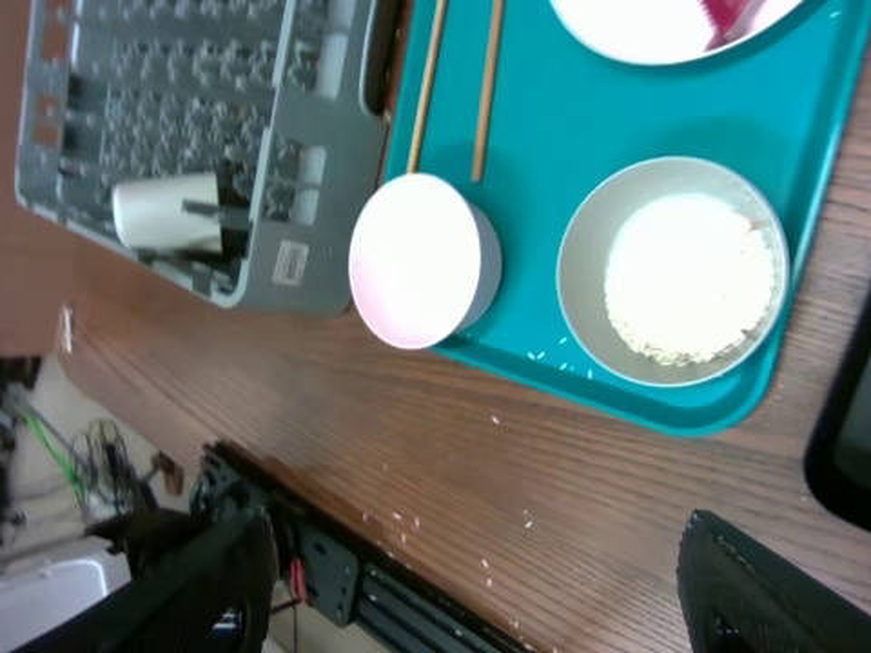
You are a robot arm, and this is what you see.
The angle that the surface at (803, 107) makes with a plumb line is 89 degrees.
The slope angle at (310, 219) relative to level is 86 degrees.
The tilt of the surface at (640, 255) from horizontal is 7 degrees.
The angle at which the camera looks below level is 51 degrees.
